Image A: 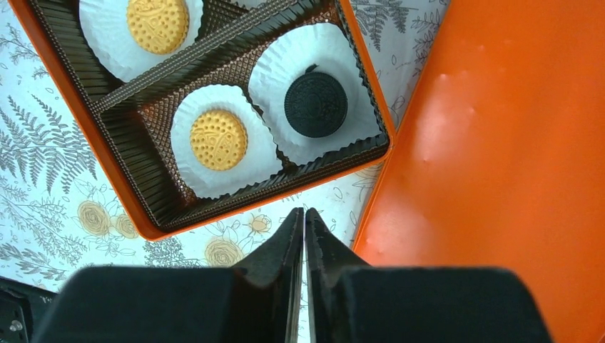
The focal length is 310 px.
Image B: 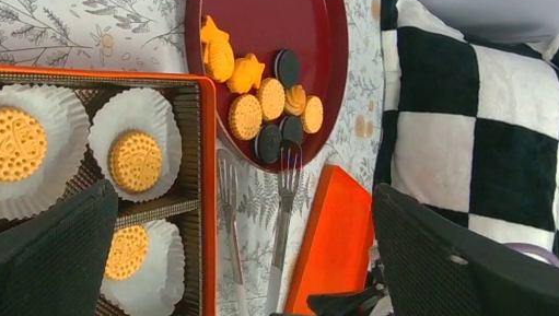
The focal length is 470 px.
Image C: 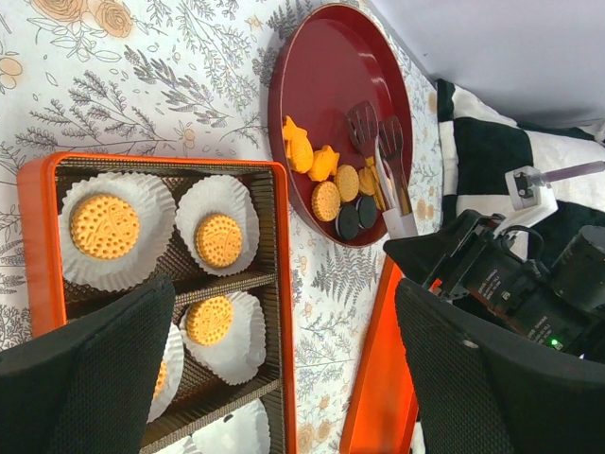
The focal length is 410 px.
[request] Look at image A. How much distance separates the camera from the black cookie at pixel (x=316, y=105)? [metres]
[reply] 0.224 m
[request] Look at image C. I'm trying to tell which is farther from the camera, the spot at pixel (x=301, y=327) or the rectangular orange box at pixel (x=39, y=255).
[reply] the spot at pixel (x=301, y=327)
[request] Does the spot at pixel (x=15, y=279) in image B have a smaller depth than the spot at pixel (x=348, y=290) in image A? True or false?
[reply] false
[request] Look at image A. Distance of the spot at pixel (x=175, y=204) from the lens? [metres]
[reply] 0.261 m
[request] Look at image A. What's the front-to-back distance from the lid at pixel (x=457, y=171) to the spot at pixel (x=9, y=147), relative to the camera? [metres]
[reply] 0.089 m
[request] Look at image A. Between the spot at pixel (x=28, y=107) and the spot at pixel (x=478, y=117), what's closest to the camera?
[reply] the spot at pixel (x=478, y=117)
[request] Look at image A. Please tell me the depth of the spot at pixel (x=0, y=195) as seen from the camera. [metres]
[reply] 0.336 m
